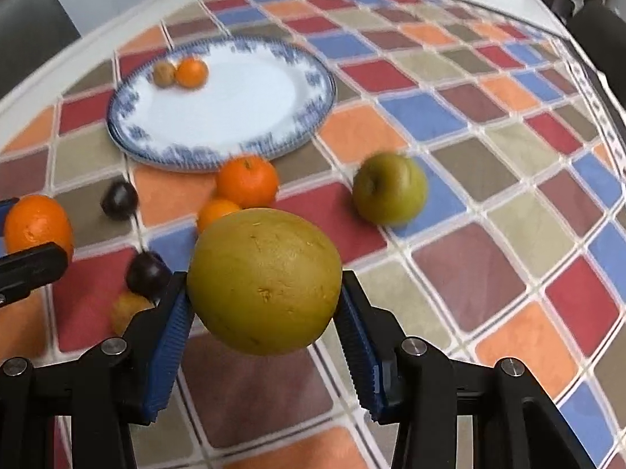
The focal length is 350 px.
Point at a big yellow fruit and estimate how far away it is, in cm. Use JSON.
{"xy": [262, 270], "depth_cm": 9.2}
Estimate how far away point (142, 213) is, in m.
0.241
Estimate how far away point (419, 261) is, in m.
0.203
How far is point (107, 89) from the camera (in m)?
0.363
